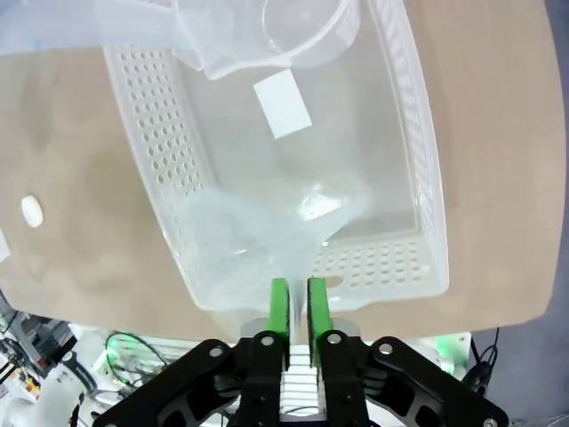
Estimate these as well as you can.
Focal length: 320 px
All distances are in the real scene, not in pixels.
Operator: dist point (510, 14) to point (95, 225)?
Robot: 52.9 centimetres.
Operator: dist point (456, 133) to point (542, 330)?
Robot: 153.1 centimetres.
Operator: dist point (332, 82) to point (160, 324)?
Robot: 39.6 centimetres.
Operator: How far from the camera would you say point (456, 133) is?
Robot: 23.6 centimetres.
Operator: Let me know the depth of point (95, 225).
Robot: 39.2 centimetres.
Operator: Determine whether point (542, 330) is positioned farther from the camera than point (418, 28). Yes or no?
Robot: Yes.
Operator: Find which of point (160, 324) and point (510, 14) lies farther from the camera.
Robot: Point (160, 324).
